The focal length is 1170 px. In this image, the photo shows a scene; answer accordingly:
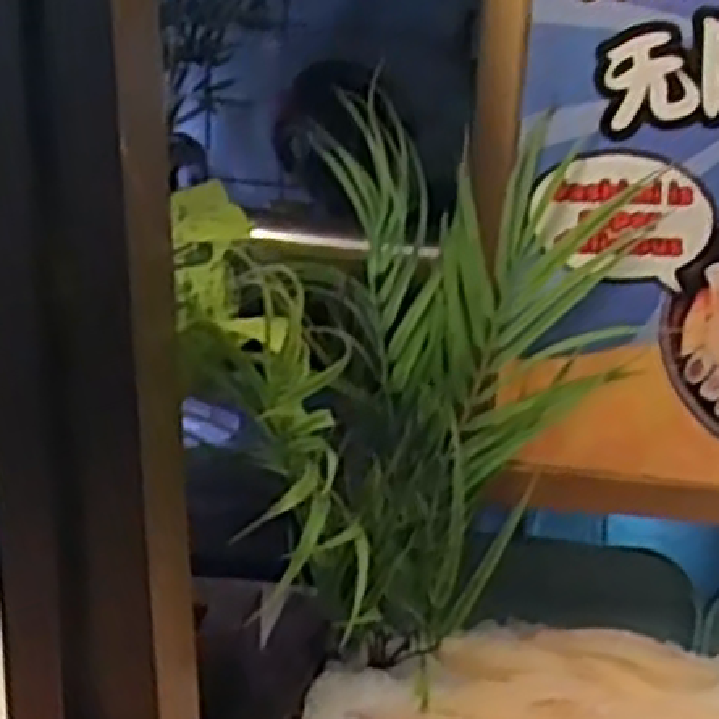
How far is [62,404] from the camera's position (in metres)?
0.49

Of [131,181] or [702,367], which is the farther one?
[702,367]

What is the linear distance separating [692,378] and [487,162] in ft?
0.56

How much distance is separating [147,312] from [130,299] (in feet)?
0.05

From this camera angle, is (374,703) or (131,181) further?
(374,703)

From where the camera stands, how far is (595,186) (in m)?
0.65

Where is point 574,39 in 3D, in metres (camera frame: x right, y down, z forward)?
(0.116, -0.170, 0.636)

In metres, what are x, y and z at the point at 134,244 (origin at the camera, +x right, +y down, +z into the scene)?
(-0.084, -0.042, 0.462)

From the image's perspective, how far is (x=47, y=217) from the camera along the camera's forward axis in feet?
1.54

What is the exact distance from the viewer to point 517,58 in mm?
646

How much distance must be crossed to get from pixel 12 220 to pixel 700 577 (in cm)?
57.0

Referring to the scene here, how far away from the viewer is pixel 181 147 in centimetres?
225.2

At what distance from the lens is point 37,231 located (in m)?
0.47

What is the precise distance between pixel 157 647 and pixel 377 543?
0.21 meters

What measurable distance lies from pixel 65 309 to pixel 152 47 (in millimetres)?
105

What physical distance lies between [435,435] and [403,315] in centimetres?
7.1

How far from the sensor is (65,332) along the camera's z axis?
1.577ft

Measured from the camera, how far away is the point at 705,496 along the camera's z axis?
0.68m

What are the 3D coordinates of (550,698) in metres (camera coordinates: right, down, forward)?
(0.111, 0.198, 0.664)

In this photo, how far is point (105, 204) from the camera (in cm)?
45.7
